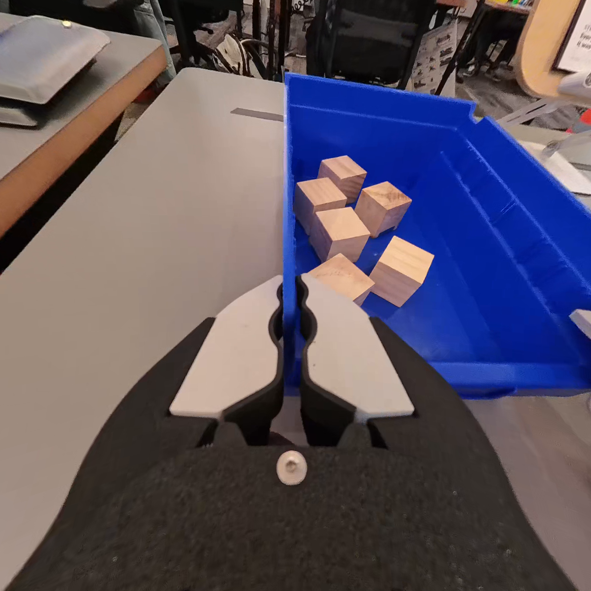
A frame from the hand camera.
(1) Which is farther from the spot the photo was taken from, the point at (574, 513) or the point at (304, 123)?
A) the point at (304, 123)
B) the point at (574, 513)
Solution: A)
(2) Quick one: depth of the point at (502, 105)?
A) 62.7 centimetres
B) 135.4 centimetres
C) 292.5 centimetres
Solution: C)
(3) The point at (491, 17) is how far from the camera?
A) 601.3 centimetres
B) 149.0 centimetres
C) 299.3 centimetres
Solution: C)
